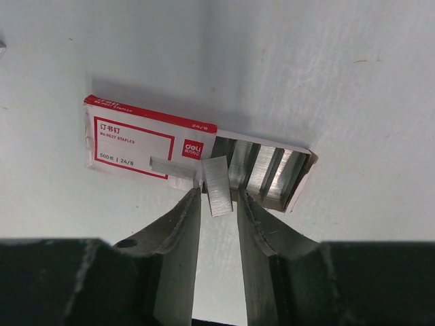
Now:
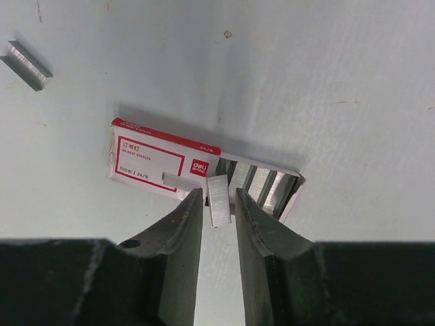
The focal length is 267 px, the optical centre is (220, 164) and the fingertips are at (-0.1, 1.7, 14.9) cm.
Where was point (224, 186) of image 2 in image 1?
[223, 169]
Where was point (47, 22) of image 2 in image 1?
out of view
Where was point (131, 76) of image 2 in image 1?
[103, 41]
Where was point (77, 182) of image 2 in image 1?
[54, 173]
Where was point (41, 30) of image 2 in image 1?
out of view
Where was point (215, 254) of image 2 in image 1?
[217, 244]
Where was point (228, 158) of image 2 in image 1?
[225, 136]
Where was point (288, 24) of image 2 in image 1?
out of view
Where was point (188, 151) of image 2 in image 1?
[178, 131]
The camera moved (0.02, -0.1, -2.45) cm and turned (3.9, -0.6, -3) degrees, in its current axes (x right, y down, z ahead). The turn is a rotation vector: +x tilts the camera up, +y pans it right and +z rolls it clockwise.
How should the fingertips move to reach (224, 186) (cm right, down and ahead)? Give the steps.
Same point in image 1: (223, 169)
Lens distortion: small
With the camera's turn undone = (223, 169) rotated by (-3.9, 0.6, 3) degrees = (225, 187)
Parallax in x = 225 - 224 = 1 px, too small to triangulate
Estimated depth: about 16.7 cm
Right of the camera = (x - centre x) * depth / focal length = (224 - 220) * 16.7 / 267 = 0.3 cm
Down from the camera = (y - centre y) * depth / focal length = (186 - 164) * 16.7 / 267 = 1.4 cm
From the fingertips = (right, down, depth) - fingertips = (0.3, 1.4, 16.7) - (-0.1, 1.7, 14.9) = (0.4, -0.3, 1.8) cm
Between the fingers? maybe
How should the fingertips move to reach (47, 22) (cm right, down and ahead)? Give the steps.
Same point in image 1: out of view, so can't triangulate
Estimated depth: about 14.6 cm
Right of the camera: about -9.6 cm
Down from the camera: about -7.9 cm
From the fingertips = (right, down, depth) - fingertips = (-9.6, -7.9, 14.6) - (-0.1, 1.7, 14.9) = (-9.5, -9.6, -0.3) cm
Between the fingers? no
